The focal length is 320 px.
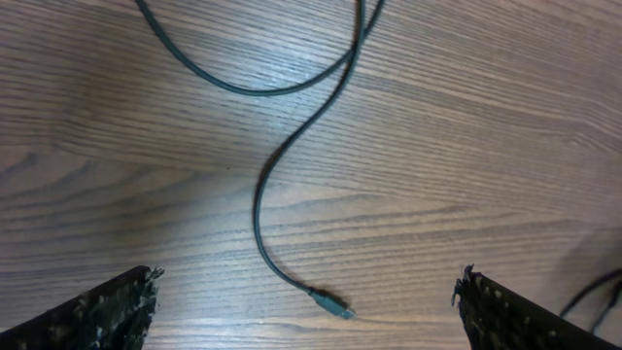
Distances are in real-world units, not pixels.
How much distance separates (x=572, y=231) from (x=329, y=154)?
0.315 meters

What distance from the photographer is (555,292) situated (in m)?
0.376

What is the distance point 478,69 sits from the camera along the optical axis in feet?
0.862

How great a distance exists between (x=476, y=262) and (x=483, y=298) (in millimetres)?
274

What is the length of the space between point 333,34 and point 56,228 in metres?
0.225

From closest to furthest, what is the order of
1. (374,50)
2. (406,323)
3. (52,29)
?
(52,29)
(374,50)
(406,323)

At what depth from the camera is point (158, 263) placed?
0.746 feet

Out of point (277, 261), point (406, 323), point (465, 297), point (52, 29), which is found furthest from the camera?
point (406, 323)

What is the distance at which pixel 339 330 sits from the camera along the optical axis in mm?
294

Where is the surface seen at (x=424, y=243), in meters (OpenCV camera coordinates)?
(0.105, 0.063, 0.295)

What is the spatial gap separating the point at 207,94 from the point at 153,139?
0.046 m

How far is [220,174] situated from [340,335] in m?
0.191

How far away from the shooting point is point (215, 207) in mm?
229

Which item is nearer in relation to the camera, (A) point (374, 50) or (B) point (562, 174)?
(A) point (374, 50)

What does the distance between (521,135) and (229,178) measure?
0.268 meters

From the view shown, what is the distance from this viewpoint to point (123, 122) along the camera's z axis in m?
0.197

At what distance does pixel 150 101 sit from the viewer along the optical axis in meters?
0.198

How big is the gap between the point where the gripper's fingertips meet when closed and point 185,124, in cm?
15.5

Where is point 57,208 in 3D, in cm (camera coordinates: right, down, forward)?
(-16.3, 2.1, 19.9)

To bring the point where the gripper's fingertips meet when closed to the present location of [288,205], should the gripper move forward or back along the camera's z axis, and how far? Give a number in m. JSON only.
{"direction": "forward", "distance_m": 0.150}

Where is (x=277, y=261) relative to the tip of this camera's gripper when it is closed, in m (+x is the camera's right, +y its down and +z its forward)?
(-0.027, 0.035, 0.160)

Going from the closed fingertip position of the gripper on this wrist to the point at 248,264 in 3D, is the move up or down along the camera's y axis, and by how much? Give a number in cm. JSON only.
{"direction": "down", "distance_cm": 3.6}

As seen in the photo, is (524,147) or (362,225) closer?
(362,225)

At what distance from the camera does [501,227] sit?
0.320m

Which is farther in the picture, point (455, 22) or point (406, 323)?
point (406, 323)

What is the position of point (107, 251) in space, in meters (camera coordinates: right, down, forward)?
(-0.141, 0.052, 0.215)

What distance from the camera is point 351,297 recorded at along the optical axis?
0.287 metres
